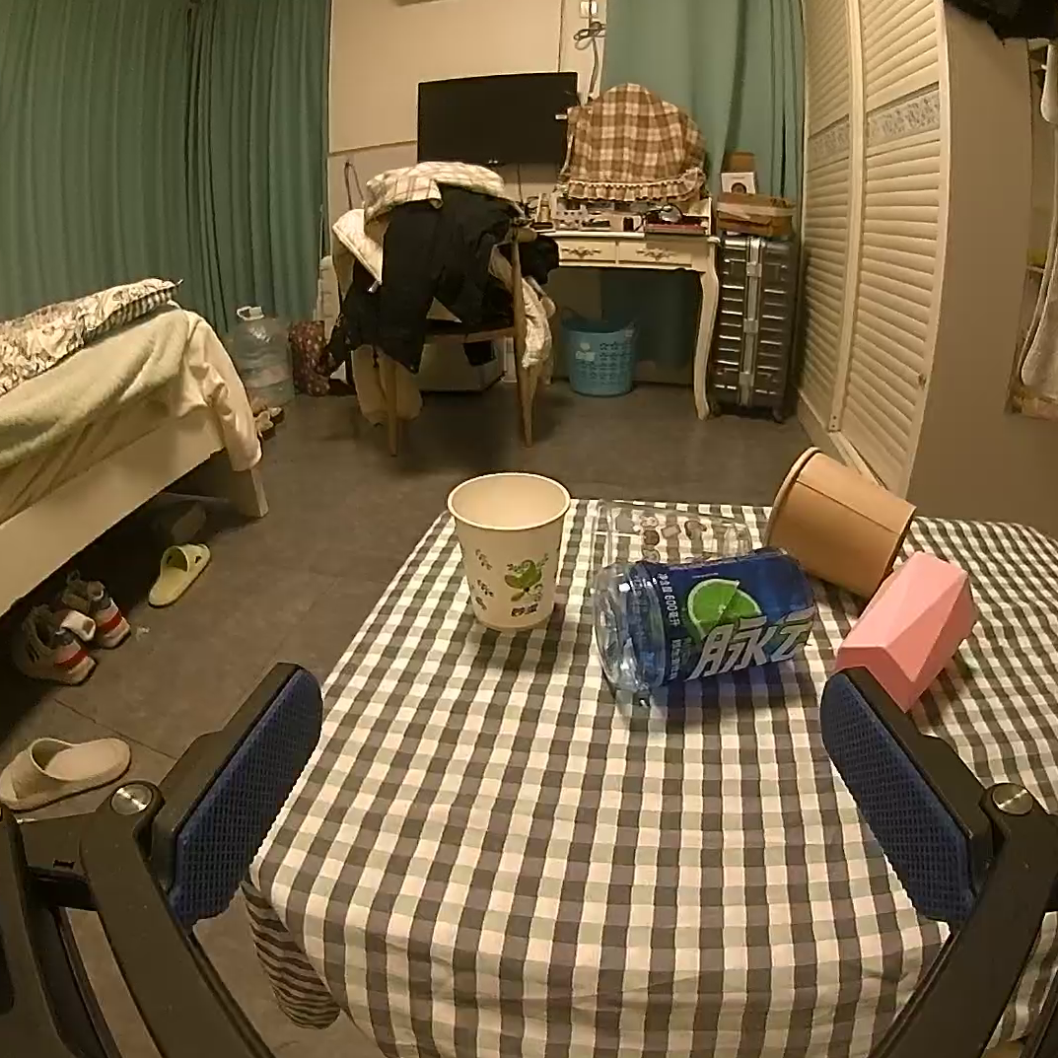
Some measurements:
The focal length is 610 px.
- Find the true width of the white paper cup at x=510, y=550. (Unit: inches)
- 2.4 in
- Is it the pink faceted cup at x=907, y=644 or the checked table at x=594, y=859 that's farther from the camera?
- the pink faceted cup
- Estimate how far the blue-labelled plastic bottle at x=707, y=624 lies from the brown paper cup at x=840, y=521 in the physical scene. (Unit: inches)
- 5.4 in
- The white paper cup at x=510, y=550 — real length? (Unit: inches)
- 3.8 in
